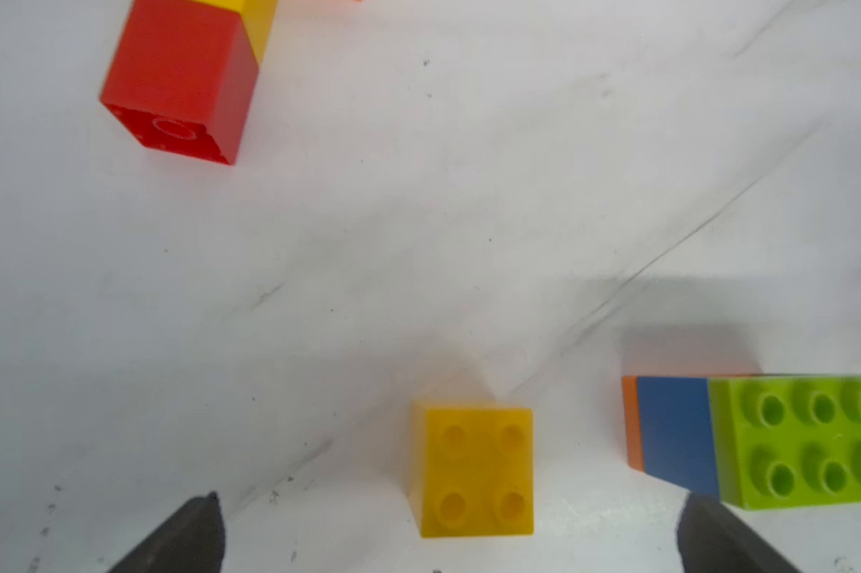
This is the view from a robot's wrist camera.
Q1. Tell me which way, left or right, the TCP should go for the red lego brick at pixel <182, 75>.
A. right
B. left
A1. B

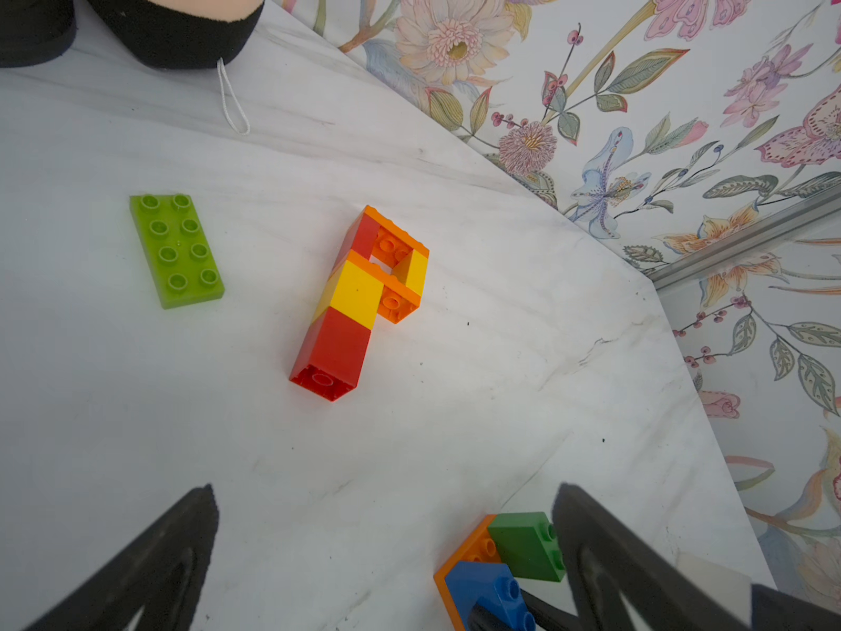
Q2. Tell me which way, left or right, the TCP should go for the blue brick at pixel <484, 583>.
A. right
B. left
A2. A

